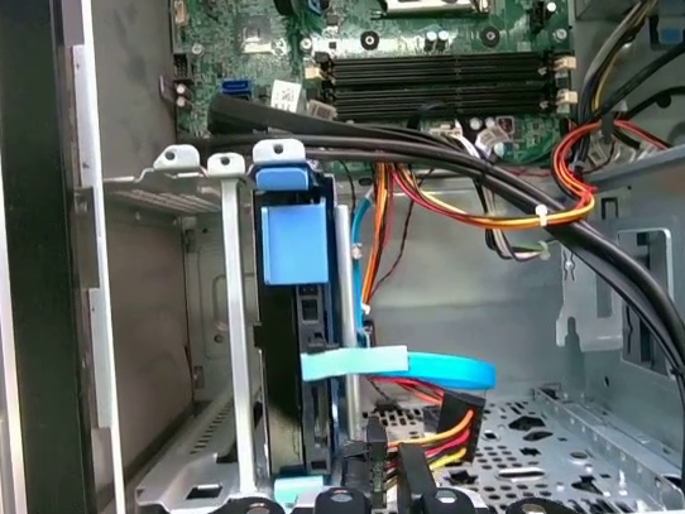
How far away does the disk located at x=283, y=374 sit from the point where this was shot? I'd say 17.4 centimetres.
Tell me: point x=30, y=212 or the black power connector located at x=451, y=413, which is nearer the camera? Going with point x=30, y=212.
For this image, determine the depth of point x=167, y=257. Estimated at 28.8 centimetres.
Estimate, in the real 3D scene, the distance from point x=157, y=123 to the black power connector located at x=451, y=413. Looks like 21.5 centimetres.
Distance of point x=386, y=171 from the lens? Approximately 25.5 centimetres.
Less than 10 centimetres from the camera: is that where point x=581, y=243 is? no
